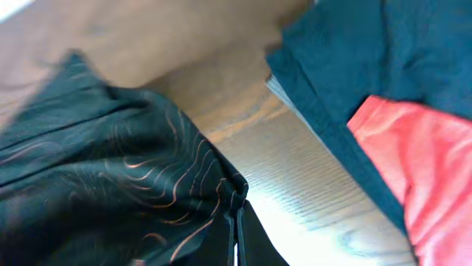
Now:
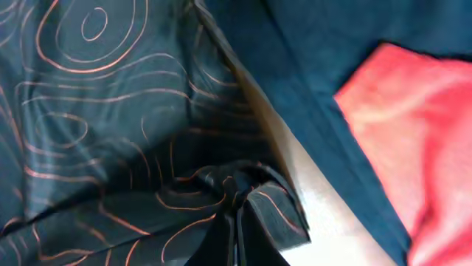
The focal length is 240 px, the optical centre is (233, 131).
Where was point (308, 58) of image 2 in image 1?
[330, 103]
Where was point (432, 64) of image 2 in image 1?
[394, 104]
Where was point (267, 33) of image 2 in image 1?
[308, 92]
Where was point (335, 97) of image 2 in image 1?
[347, 124]
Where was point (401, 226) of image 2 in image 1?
[397, 199]
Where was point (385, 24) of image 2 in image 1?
[368, 86]
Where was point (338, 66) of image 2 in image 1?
[347, 107]
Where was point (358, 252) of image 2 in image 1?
[375, 224]
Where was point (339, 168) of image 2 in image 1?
[354, 164]
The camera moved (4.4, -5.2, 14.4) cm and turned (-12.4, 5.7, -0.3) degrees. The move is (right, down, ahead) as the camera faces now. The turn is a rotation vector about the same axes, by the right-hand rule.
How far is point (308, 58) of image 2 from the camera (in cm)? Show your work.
In image 1: (330, 103)
Lens distortion: small
With the camera's turn undone = (330, 103) rotated by (12.4, -5.7, 0.3) degrees = (307, 51)
Parallax in y = 51 − 58 = -7 px, too small to triangulate
Estimated depth ≈ 15.6 cm
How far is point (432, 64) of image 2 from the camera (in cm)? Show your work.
In image 1: (394, 104)
Lens distortion: small
With the camera's turn undone = (394, 104) rotated by (12.4, -5.7, 0.3) degrees = (368, 53)
Parallax in x = 368 − 432 = -64 px
Pixels from centre = 368 − 233 = 135 px
Depth = (focal length × move right − pixels from centre × move ahead) / parallax = (240 × 4.4 − 135 × 14.4) / (-64) = (1056 − 1944) / (-64) = -888 / (-64) = 13.9 cm
